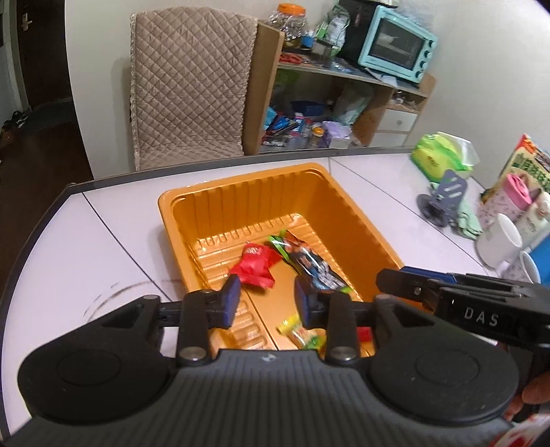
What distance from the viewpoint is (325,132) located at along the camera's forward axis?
1.089 m

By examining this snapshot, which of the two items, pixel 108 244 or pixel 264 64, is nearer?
pixel 108 244

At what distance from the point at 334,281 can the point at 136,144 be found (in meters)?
0.885

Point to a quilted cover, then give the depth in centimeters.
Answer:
(193, 82), 79.1 centimeters

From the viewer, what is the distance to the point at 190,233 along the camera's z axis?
0.285 metres

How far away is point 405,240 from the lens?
1.242ft

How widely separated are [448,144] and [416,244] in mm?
299

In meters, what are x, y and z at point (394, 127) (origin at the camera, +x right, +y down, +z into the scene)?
(0.636, -0.458, 1.133)

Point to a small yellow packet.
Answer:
(303, 333)

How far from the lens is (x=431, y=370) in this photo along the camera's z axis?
0.045m

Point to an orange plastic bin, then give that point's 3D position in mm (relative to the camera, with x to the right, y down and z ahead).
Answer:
(337, 192), at (85, -32, 314)

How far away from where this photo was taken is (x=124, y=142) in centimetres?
108.7

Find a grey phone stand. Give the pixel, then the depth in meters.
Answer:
(446,195), 0.393 meters

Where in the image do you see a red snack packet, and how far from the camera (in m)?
(254,264), 0.263 m

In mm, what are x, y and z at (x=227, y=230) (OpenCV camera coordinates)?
(-52, 15, 317)

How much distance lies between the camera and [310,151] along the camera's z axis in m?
0.481

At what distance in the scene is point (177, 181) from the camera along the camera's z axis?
14.48 inches

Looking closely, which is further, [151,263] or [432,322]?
[151,263]

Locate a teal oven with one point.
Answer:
(395, 44)

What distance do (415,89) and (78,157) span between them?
2.172 meters

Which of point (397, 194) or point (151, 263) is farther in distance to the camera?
point (397, 194)

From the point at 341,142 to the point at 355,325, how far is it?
1.101m

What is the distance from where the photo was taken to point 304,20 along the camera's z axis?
797mm
